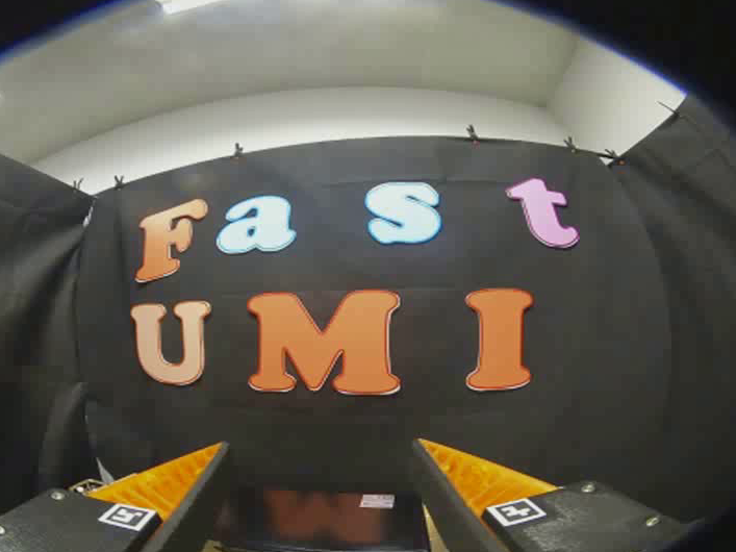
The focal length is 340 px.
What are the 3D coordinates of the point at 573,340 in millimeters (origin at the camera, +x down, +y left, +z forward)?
(151, -503, 708)

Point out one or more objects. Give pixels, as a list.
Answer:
- toaster oven (324, 546)

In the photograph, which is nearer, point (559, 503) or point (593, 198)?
point (559, 503)

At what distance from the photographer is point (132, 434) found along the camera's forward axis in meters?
0.727

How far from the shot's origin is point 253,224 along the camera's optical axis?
833 millimetres

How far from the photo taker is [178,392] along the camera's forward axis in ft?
2.443

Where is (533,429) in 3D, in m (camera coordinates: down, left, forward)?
(0.386, -0.406, 0.657)

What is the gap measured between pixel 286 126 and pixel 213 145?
0.386 m

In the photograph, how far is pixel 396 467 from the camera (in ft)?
2.131

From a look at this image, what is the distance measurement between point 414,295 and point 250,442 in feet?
1.843

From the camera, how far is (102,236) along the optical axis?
90.4cm

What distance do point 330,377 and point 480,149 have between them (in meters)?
0.798

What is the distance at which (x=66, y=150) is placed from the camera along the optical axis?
1.563 m

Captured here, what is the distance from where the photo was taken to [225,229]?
2.751 feet

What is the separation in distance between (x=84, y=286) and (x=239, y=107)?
1.371m

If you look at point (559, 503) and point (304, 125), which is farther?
point (304, 125)

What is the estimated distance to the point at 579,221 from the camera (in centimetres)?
79.4

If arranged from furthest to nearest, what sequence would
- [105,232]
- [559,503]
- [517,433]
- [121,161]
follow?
[121,161] > [105,232] > [517,433] > [559,503]
